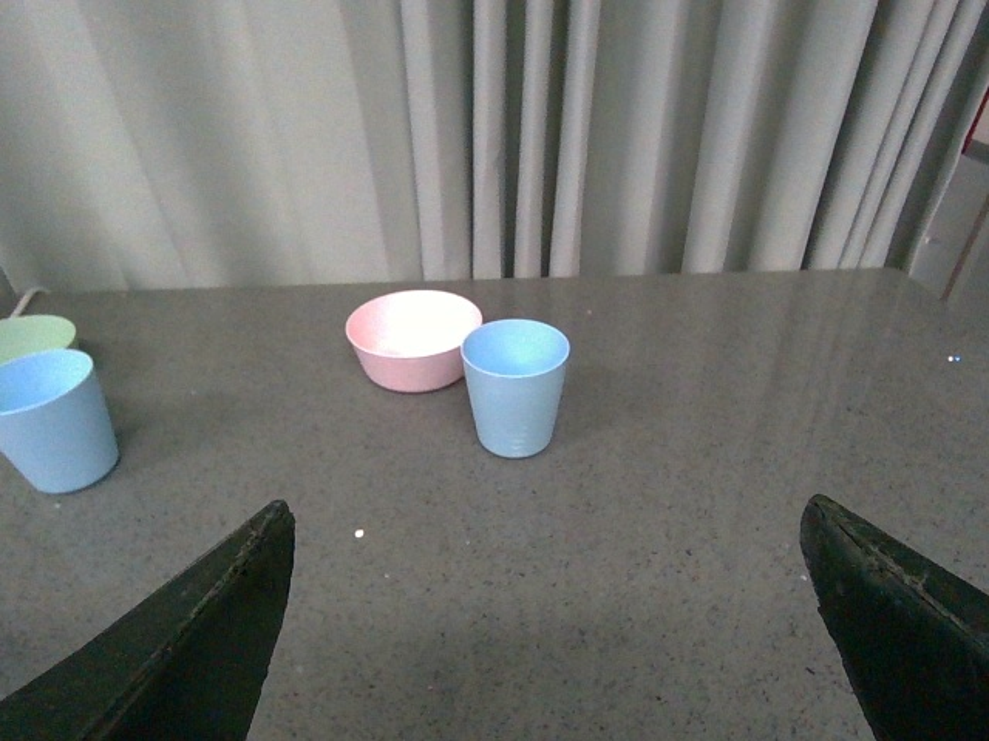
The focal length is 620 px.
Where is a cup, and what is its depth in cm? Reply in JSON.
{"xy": [513, 355], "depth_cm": 46.9}
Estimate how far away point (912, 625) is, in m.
0.076
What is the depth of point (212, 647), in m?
0.075
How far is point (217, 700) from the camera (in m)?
0.076
